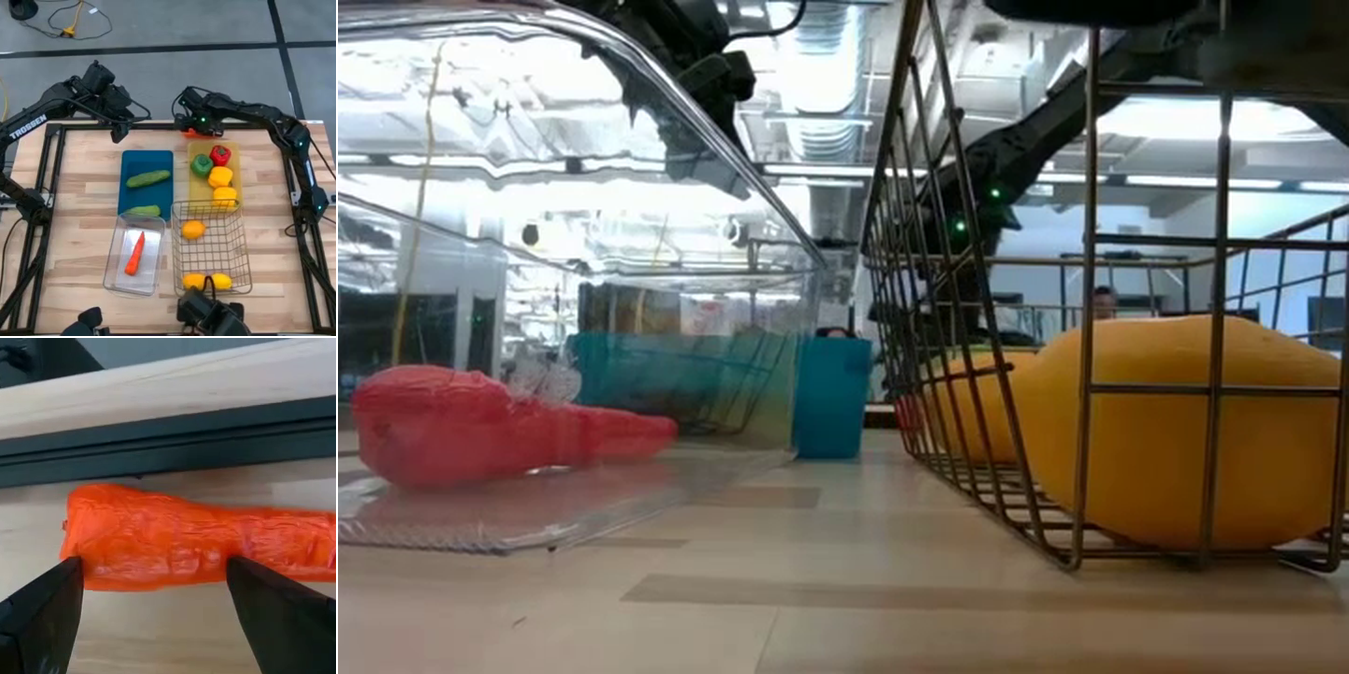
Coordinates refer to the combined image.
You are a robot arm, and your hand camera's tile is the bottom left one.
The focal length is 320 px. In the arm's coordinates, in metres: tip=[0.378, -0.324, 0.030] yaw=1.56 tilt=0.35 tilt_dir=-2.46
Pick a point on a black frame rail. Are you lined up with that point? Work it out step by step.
Black frame rail: pixel (134, 436)
Spot straight below the gripper: (157, 570)
Offset right in the picture ~ -0.012 m
Offset up in the picture ~ 0.048 m
Picture right, in the arm's axes = (cos(yaw), sin(yaw)) = (cos(1.56), sin(1.56)) = (0.011, 1.000)
Picture up, in the arm's axes = (-sin(yaw), cos(yaw)) = (-1.000, 0.011)
Move = offset right * picture right + offset up * picture up = -0.012 * (0.011, 1.000) + 0.048 * (-1.000, 0.011) = (-0.048, -0.011) m
Target = tip + move = (0.378, -0.324) + (-0.048, -0.011) = (0.330, -0.335) m
Distance to move = sqrt((-0.048)**2 + (-0.011)**2) = 0.049 m
Lined up (within 0.02 m)? 0.049 >= 0.02, so no
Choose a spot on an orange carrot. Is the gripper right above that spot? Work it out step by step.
Orange carrot: pixel (223, 547)
Spot straight below the gripper: (157, 570)
Offset right in the picture ~ 0.022 m
Offset up in the picture ~ 0.008 m
Picture right, in the arm's axes = (cos(yaw), sin(yaw)) = (cos(1.56), sin(1.56)) = (0.011, 1.000)
Picture up, in the arm's axes = (-sin(yaw), cos(yaw)) = (-1.000, 0.011)
Move = offset right * picture right + offset up * picture up = 0.022 * (0.011, 1.000) + 0.008 * (-1.000, 0.011) = (-0.008, 0.022) m
Target = tip + move = (0.378, -0.324) + (-0.008, 0.022) = (0.370, -0.302) m
Distance to move = sqrt((-0.008)**2 + 0.022**2) = 0.023 m
Lined up (within 0.02 m)? 0.023 >= 0.02, so no
